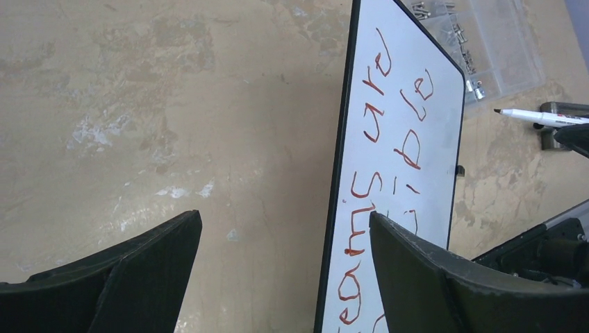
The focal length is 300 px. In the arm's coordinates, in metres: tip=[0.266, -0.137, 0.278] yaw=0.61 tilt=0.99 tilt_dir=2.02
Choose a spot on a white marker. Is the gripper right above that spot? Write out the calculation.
White marker: at (557, 121)
Where the gripper would land: (244, 211)
Offset right in the picture ~ 0.227 m
Offset up in the picture ~ 0.075 m
Picture right, in the arm's axes = (cos(yaw), sin(yaw)) = (cos(0.61), sin(0.61)) = (0.820, 0.573)
Picture up, in the arm's axes = (-sin(yaw), cos(yaw)) = (-0.573, 0.820)
Move = offset right * picture right + offset up * picture up = 0.227 * (0.820, 0.573) + 0.075 * (-0.573, 0.820) = (0.143, 0.192) m
Goal = tip + move = (0.266, -0.137) + (0.143, 0.192) = (0.409, 0.055) m
Distance to move = sqrt(0.143**2 + 0.192**2) = 0.239 m
Lined up (within 0.02 m)? 0.239 >= 0.02, so no
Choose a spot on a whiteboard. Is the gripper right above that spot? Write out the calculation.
Whiteboard: at (403, 81)
Where the gripper would land: (244, 211)
Offset right in the picture ~ 0.147 m
Offset up in the picture ~ 0.135 m
Picture right, in the arm's axes = (cos(yaw), sin(yaw)) = (cos(0.61), sin(0.61)) = (0.820, 0.573)
Picture up, in the arm's axes = (-sin(yaw), cos(yaw)) = (-0.573, 0.820)
Move = offset right * picture right + offset up * picture up = 0.147 * (0.820, 0.573) + 0.135 * (-0.573, 0.820) = (0.043, 0.195) m
Goal = tip + move = (0.266, -0.137) + (0.043, 0.195) = (0.309, 0.058) m
Distance to move = sqrt(0.043**2 + 0.195**2) = 0.200 m
Lined up (within 0.02 m)? 0.200 >= 0.02, so no
